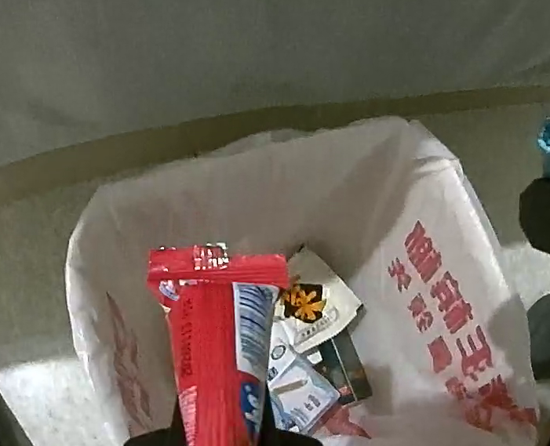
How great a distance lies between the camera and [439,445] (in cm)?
26.6

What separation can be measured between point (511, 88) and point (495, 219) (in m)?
0.176

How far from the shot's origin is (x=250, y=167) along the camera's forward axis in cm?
26.0

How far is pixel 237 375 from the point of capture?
9.8cm

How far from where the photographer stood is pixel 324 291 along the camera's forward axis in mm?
409

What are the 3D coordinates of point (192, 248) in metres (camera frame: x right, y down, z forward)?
(-0.024, 0.007, 0.141)

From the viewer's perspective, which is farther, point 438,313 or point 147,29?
point 438,313

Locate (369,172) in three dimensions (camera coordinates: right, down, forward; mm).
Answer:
(60, -32, 299)

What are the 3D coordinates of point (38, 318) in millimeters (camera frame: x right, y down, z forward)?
(-229, 90, 420)

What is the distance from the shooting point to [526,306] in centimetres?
51.2

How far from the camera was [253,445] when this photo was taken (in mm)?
87

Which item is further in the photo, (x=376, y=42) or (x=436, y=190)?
(x=436, y=190)

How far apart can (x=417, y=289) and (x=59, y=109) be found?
262 millimetres

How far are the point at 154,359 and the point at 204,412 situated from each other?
0.261 meters

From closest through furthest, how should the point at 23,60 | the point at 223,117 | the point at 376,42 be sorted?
the point at 23,60 → the point at 376,42 → the point at 223,117

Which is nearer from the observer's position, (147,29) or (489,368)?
(147,29)

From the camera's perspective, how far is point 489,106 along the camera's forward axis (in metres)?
0.588

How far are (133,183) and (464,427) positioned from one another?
246mm

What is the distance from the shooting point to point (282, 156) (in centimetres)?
26.4

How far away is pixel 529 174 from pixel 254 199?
1.459 ft

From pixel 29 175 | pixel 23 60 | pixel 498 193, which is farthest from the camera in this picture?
pixel 498 193

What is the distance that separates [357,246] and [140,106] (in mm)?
217

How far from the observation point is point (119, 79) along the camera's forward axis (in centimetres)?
22.2
